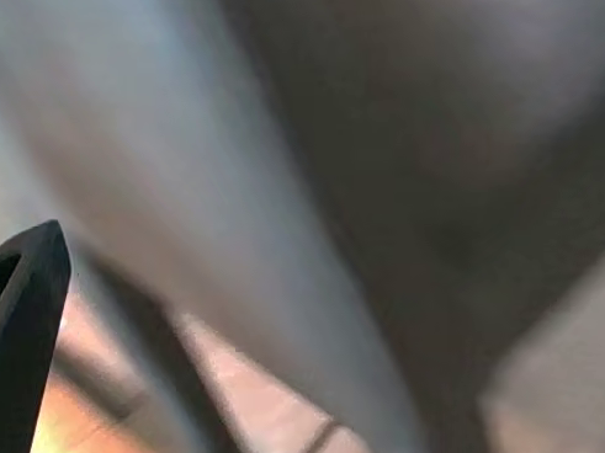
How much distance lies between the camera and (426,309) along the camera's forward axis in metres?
0.247

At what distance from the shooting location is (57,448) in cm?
105.0

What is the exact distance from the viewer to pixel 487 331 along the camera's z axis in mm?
271

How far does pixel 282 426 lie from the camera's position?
3.114ft

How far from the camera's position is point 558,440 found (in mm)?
815

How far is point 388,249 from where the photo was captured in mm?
230

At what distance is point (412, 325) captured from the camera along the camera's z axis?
9.61 inches

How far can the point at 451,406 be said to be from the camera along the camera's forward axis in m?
0.270

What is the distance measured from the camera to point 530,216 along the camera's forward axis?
0.281 metres
